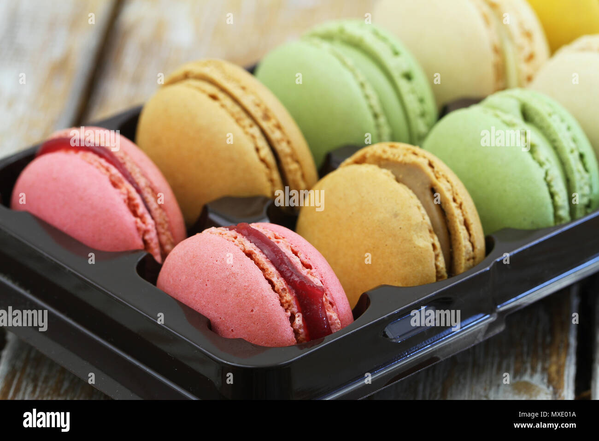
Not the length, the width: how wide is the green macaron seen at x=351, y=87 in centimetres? about 4.6 cm
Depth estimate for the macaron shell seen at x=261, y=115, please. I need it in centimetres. about 28.2 cm
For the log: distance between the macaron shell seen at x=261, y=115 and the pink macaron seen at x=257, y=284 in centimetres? about 6.6 cm
